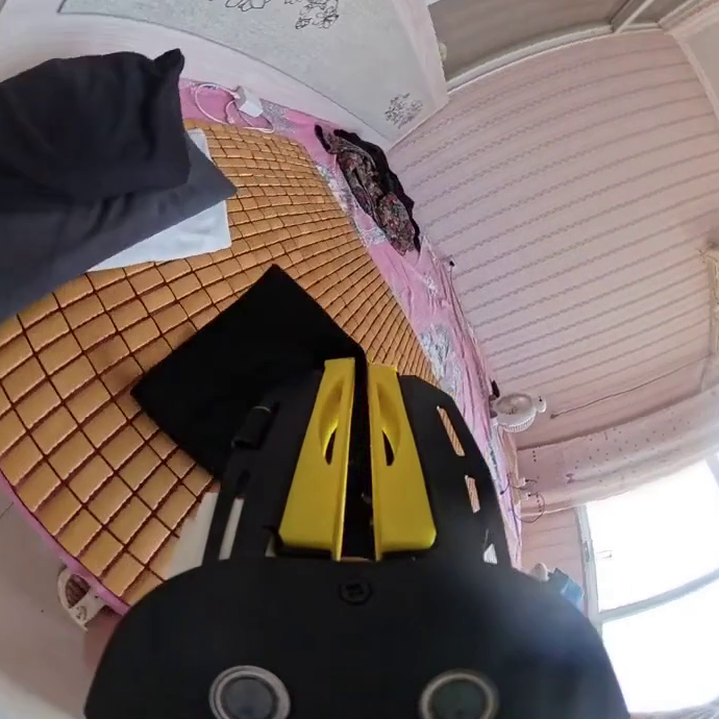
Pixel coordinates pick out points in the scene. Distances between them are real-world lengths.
Input: Work out how far point x=511, y=385 is from point x=141, y=357.
Output: 7.9 feet
Input: Not the pixel distance, the real one: how far is point x=144, y=139 from point x=510, y=115?
Output: 6.5 feet
Input: What distance is point x=510, y=115 from the camera at?
Output: 4.1 feet
Input: From the camera, how far is point x=579, y=413?
Output: 6.6 feet
